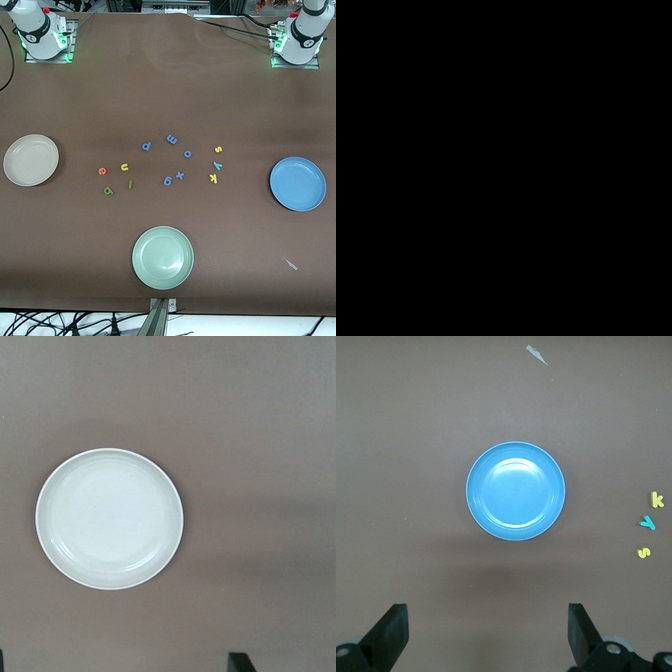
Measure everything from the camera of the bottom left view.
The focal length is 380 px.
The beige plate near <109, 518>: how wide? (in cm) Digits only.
19.9
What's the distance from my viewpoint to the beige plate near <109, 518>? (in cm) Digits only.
53.3
